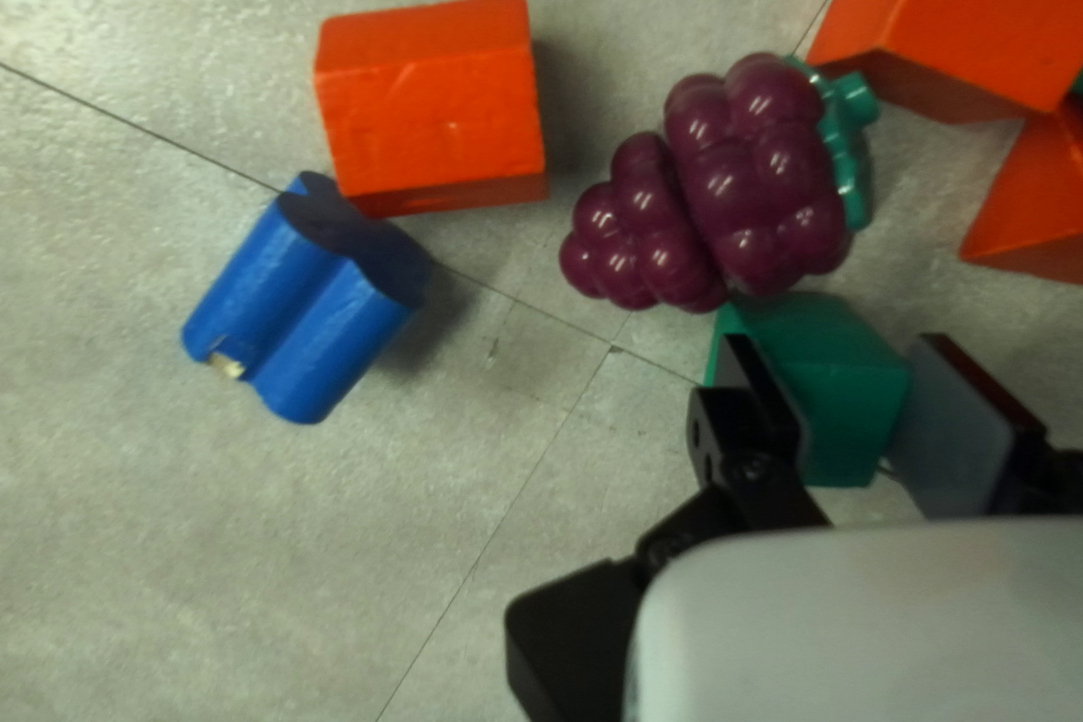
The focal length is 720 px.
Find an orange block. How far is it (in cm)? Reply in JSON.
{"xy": [424, 69], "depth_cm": 12.6}
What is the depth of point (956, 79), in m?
0.134
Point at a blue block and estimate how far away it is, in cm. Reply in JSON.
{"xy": [313, 297], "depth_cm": 14.9}
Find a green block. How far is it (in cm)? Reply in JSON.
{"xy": [839, 370], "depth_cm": 15.0}
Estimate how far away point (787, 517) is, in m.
0.104
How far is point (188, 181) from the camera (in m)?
0.170
